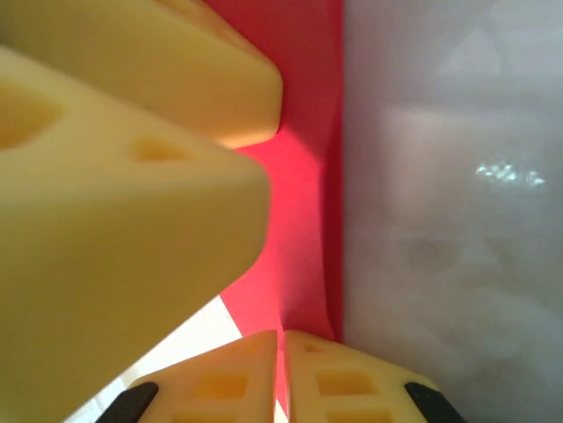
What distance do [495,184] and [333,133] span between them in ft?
0.105

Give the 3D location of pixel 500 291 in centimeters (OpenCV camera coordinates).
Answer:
(3.8, 1.3, 5.9)

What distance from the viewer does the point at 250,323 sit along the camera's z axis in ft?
0.337

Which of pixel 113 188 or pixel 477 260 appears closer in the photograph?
pixel 113 188

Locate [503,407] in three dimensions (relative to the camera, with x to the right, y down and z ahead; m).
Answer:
(0.039, 0.034, 0.061)

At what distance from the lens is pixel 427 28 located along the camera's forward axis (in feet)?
0.200

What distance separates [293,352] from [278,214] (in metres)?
0.032

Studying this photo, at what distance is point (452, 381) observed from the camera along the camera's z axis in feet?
0.216

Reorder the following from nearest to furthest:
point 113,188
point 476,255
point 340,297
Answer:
point 113,188, point 476,255, point 340,297

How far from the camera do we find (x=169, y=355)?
0.140m

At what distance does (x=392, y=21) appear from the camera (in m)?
0.065

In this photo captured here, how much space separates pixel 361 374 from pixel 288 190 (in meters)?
0.042

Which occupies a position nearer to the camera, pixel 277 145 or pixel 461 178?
pixel 461 178

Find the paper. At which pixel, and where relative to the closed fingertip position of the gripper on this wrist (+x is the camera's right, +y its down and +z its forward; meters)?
(303, 176), offset (0.004, -0.044, -0.014)

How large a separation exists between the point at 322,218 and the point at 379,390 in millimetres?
36

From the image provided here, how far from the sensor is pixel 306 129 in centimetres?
7.6

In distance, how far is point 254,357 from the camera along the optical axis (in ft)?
0.241

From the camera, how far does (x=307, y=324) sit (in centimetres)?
8.9
